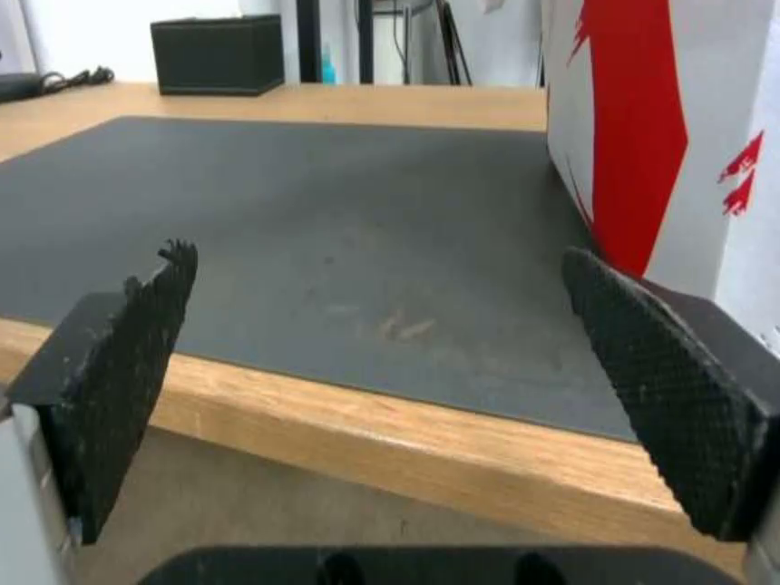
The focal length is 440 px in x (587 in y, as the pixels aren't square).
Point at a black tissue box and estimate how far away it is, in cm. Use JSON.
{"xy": [216, 55], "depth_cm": 76.5}
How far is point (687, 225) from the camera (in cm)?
19.2
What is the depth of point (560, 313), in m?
0.26
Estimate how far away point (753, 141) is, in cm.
16.3
